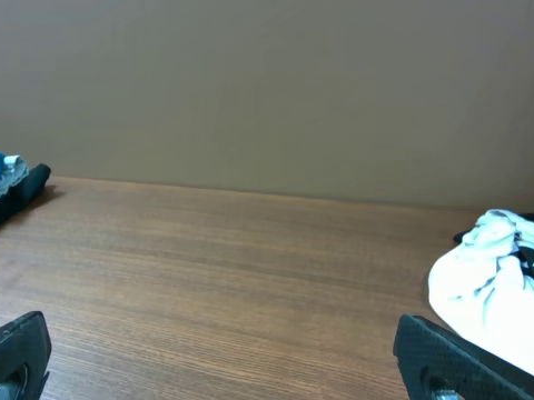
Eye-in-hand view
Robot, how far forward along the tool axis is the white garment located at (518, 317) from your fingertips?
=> roughly 0.194 m
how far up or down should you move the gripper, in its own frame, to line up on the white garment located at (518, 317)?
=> down: 0.173 m
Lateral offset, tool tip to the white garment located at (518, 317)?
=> right: 0.275 m
